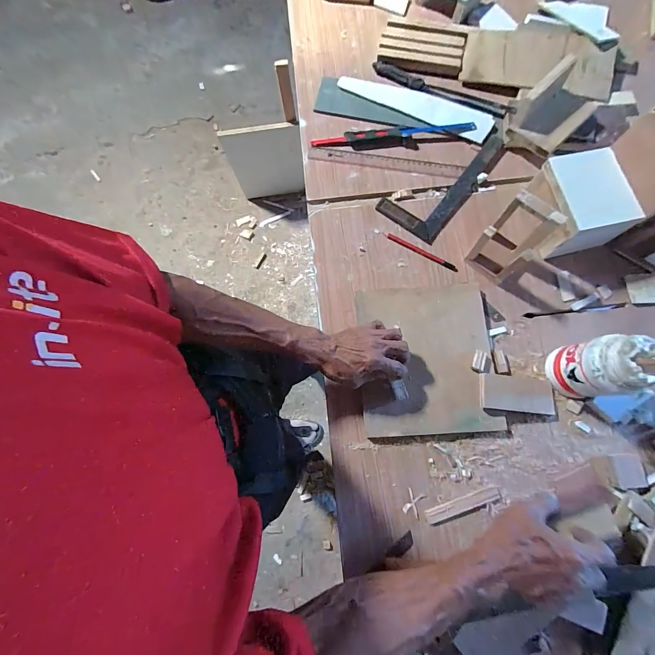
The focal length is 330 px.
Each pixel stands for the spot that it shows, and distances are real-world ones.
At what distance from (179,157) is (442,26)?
134.4 cm

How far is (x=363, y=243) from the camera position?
588 millimetres

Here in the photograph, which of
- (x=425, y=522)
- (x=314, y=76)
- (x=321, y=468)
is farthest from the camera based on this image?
(x=321, y=468)

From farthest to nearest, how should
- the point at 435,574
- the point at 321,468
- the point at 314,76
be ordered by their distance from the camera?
the point at 321,468
the point at 314,76
the point at 435,574

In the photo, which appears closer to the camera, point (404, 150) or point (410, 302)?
point (410, 302)

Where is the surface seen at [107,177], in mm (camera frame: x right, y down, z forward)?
(-1071, -732, 1605)

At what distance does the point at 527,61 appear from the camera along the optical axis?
635 mm

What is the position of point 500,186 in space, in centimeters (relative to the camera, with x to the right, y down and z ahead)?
(31.9, -26.0, 60.6)

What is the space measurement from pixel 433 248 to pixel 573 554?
0.449 meters

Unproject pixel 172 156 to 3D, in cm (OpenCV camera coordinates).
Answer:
(-75.3, -83.3, 160.2)

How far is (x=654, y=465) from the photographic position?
487 mm

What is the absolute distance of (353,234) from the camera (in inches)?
23.38

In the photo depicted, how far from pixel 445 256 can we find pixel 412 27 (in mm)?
508

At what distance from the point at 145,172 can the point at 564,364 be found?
1798mm

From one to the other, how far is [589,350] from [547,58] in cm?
58.3

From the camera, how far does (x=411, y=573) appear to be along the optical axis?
334 millimetres

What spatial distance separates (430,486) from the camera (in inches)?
19.21

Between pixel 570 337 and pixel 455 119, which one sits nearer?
pixel 570 337

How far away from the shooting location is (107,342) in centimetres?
23.3

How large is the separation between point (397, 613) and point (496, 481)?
10.47 inches

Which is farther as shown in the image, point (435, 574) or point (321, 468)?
point (321, 468)

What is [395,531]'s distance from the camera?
1.558 ft

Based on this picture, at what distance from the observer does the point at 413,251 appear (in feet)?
1.911
